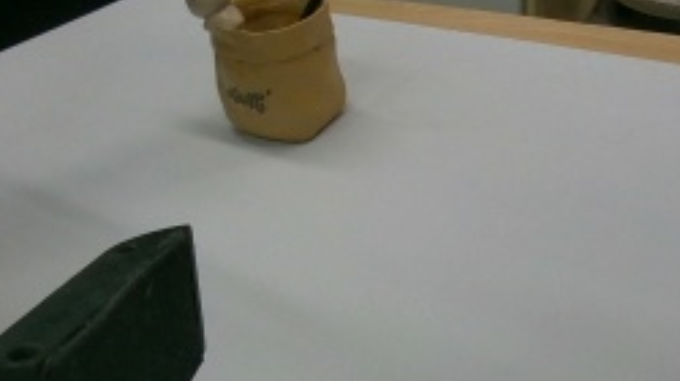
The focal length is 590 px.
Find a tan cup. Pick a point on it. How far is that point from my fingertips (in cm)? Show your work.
Where the fingertips would meet: pixel (456, 245), depth ≈ 11.2 cm
Tan cup: pixel (276, 61), depth ≈ 35.1 cm
Ahead = object depth - fingertip depth = 35.1 - 11.2 = 23.9 cm
Right of the fingertips ≈ -8.8 cm
Down from the fingertips ≈ -9.6 cm
Straight-line distance = √(ahead² + right² + down²) = √(23.9² + (-8.8)² + (-9.6)²) = 27.2 cm
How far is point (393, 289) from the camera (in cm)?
27.7
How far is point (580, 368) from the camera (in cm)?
23.3
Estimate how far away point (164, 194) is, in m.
0.357
